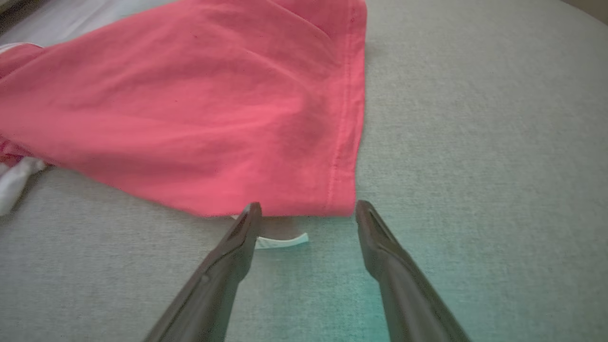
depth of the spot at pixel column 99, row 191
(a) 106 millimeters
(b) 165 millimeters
(b) 165 millimeters
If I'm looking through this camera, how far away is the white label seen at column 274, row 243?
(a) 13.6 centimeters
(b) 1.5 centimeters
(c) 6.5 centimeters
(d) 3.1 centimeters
(a) 13.6 centimeters
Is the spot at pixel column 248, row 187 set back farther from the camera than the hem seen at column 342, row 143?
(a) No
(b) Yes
(a) No
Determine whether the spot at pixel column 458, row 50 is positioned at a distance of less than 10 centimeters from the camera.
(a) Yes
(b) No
(b) No
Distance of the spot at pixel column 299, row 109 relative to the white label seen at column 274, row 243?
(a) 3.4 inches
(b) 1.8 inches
(a) 3.4 inches
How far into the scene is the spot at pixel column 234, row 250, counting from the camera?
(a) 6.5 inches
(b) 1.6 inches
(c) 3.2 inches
(c) 3.2 inches
